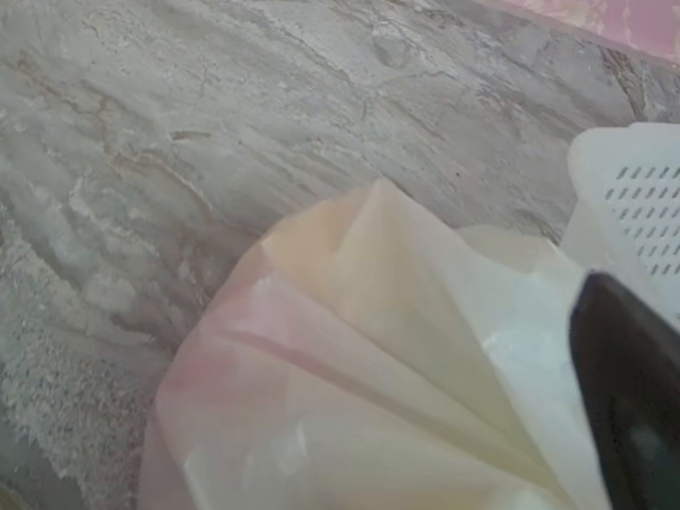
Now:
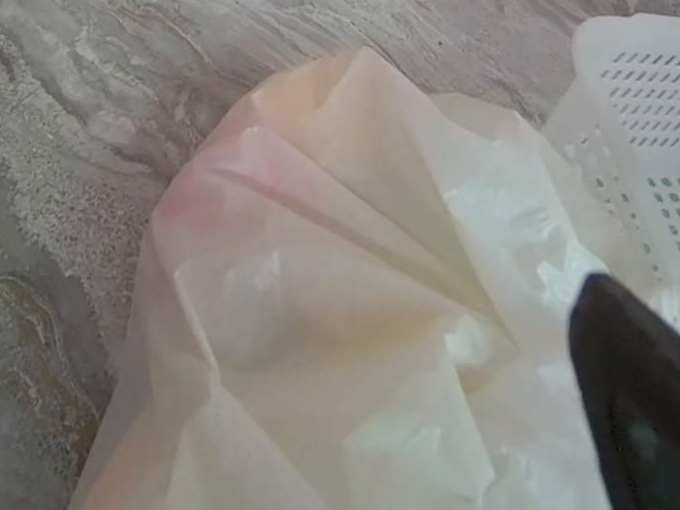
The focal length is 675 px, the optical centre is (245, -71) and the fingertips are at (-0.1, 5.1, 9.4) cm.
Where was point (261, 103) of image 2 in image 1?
[272, 251]
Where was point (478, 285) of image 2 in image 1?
[534, 450]
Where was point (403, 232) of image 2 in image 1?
[442, 391]
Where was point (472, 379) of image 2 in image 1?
out of view
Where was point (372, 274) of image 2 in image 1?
[412, 447]
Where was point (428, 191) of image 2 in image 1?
[465, 339]
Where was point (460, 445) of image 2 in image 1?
out of view
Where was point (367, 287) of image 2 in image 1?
[408, 465]
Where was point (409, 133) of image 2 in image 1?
[437, 273]
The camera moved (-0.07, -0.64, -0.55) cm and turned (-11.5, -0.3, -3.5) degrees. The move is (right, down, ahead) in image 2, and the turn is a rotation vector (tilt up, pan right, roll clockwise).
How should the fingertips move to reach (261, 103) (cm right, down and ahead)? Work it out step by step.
Same point in image 1: (272, 251)
Lens distortion: small
Without the rotation = (272, 251) rotated by (11.5, 0.3, 3.5) degrees = (259, 98)
Parallax in y = 98 - 103 = -5 px, too small to triangulate
Estimated depth ~ 29.3 cm
Right of the camera ~ 0.7 cm
Down from the camera ~ 7.1 cm
From the fingertips = (right, down, depth) - fingertips = (0.7, 7.1, 29.3) - (-0.1, 5.1, 9.4) = (0.8, 2.0, 19.9) cm
Between the fingers? no
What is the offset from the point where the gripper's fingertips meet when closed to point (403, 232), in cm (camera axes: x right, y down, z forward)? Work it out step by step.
Same point in image 1: (442, 391)
Lens distortion: small
Without the rotation = (442, 391) rotated by (11.5, 0.3, 3.5) degrees = (403, 224)
Parallax in y = 224 - 232 = -8 px, too small to triangulate
Estimated depth ~ 24.6 cm
Right of the camera ~ 5.8 cm
Down from the camera ~ 10.4 cm
From the fingertips = (right, down, depth) - fingertips = (5.8, 10.4, 24.6) - (-0.1, 5.1, 9.4) = (5.9, 5.3, 15.2) cm
Between the fingers? no
